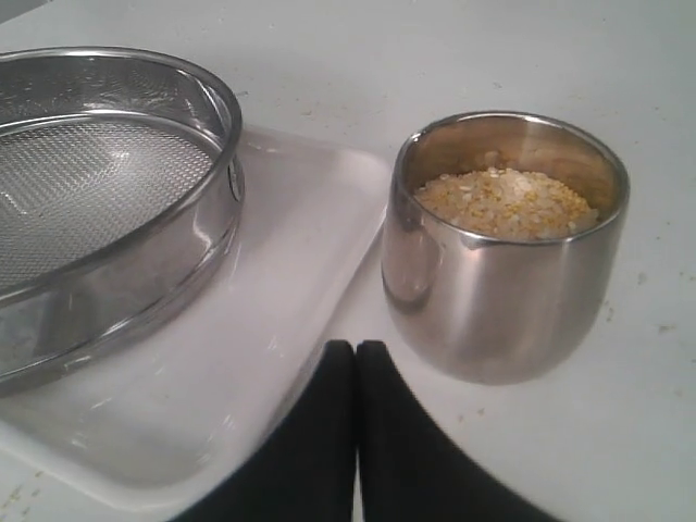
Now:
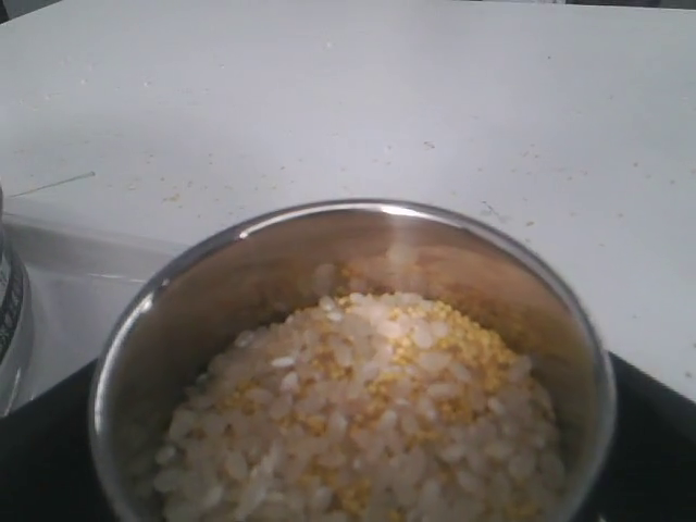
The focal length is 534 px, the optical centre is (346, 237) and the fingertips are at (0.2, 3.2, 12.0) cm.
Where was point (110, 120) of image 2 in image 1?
[249, 53]
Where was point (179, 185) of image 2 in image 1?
[310, 104]
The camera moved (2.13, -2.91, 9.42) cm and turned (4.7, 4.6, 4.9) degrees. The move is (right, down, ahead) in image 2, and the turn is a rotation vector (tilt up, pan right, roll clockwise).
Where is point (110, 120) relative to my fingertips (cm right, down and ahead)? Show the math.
Match in image 1: (249, 53)
Lens distortion: small
Without the rotation = (249, 53) rotated by (-4.7, -4.6, -4.9) degrees = (193, 108)
Disparity in x = 193 - 110 = 83 px
Pixels from centre = 193 - 346 = -153 px
Depth = (focal length · move right - pixels from centre · move ahead) / disparity = (534 · 2.13 - (-153) · 9.42) / 83 = (1137.42 - (-1441.26)) / 83 = 2578.68 / 83 = 31.1 cm
Right of the camera ≈ -13.6 cm
Down from the camera ≈ -6.7 cm
From the fingertips = (right, down, depth) - fingertips = (-13.6, -6.7, 31.1) - (0.2, 3.2, 12.0) = (-13.8, -9.9, 19.1) cm
Between the fingers? no
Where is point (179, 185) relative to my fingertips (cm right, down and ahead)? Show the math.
Match in image 1: (310, 104)
Lens distortion: small
Without the rotation = (310, 104) rotated by (-4.7, -4.6, -4.9) degrees = (258, 154)
Disparity in x = 258 - 179 = 79 px
Pixels from centre = 258 - 346 = -88 px
Depth = (focal length · move right - pixels from centre · move ahead) / disparity = (534 · 2.13 - (-88) · 9.42) / 79 = (1137.42 - (-828.96)) / 79 = 1966.38 / 79 = 24.9 cm
Right of the camera = (x - centre x) · depth / focal length = (179 - 346) · 24.9 / 534 = -7.8 cm
Down from the camera = (y - centre y) · depth / focal length = (185 - 237) · 24.9 / 534 = -2.4 cm
From the fingertips = (right, down, depth) - fingertips = (-7.8, -2.4, 24.9) - (0.2, 3.2, 12.0) = (-8.0, -5.6, 12.9) cm
Between the fingers? no
